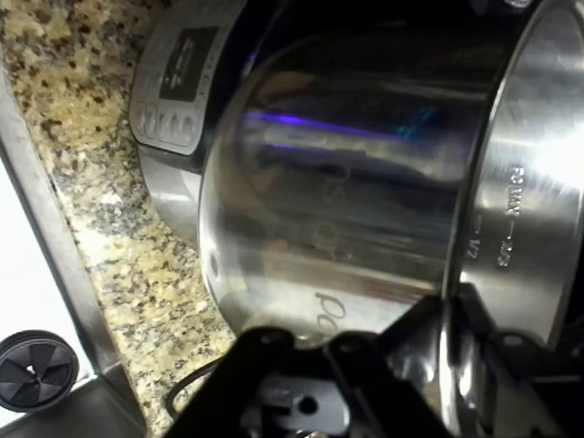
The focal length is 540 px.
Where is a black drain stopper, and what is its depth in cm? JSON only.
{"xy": [32, 370], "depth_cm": 55.6}
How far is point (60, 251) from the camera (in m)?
0.51
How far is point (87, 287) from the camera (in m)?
0.46
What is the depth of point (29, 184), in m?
0.49
